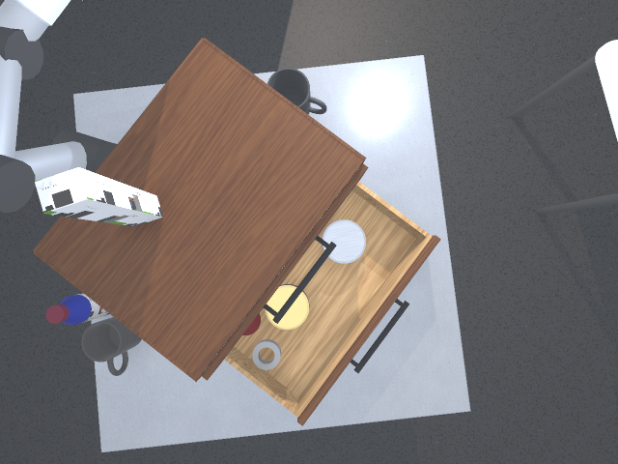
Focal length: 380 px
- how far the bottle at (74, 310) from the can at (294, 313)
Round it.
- As the crow flies, the bottle at (74, 310) to the can at (294, 313) is 0.38 m.
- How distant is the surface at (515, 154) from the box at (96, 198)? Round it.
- The real-world distance between the box at (96, 198) and the surface at (515, 154) is approximately 1.47 m.
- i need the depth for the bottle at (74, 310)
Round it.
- The z-distance from the camera to the bottle at (74, 310) is 0.64 m.
